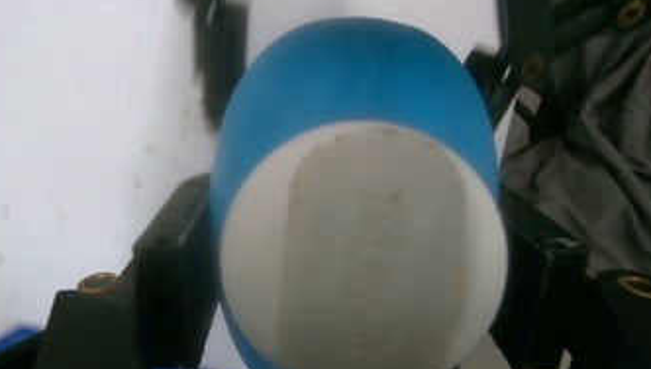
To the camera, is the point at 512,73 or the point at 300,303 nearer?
the point at 300,303

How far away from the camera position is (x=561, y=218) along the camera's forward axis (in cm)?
44.1

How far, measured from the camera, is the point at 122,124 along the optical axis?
1.135ft

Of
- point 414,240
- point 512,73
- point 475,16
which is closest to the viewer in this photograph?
point 414,240

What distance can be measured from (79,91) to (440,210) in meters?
0.366

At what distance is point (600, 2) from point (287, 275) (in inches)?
4.12

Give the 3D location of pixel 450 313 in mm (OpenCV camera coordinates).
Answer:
(19, 20, 68)

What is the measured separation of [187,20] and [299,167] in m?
0.321

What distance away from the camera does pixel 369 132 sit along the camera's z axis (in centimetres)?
6.5

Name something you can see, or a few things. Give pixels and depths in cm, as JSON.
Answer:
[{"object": "white cap", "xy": [365, 256], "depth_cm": 6.5}]

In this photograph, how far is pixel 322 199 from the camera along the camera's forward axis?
6.4cm

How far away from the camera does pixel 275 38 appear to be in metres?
0.339

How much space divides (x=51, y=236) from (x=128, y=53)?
0.172 metres

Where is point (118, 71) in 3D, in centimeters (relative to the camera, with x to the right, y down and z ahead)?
(-17.2, -9.4, 34.2)

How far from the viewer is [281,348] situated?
0.068 meters

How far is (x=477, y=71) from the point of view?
9.9cm

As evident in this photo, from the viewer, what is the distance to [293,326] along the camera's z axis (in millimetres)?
67

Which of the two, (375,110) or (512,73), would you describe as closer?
(375,110)
